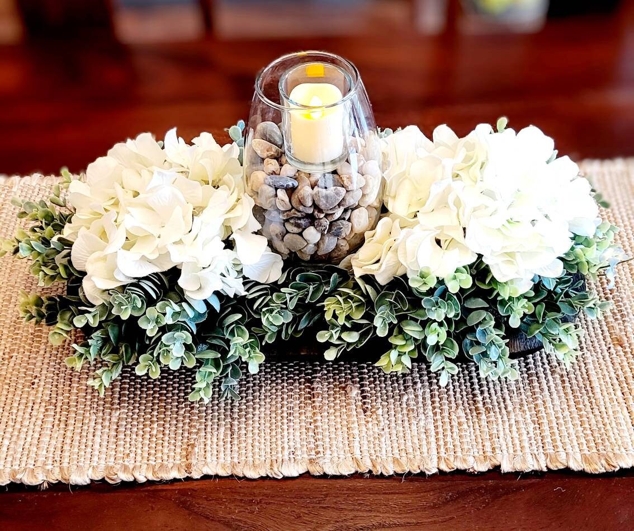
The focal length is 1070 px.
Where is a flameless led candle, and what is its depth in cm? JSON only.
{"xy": [316, 122], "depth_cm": 81.2}
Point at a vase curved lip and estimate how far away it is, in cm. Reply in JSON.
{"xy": [303, 53], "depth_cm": 87.3}
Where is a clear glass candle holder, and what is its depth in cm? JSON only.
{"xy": [313, 156], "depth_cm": 82.5}
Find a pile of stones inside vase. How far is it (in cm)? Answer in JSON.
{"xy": [312, 198], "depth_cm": 82.4}
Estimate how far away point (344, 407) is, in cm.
88.7
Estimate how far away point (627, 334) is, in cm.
91.8
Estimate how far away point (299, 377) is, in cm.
90.7
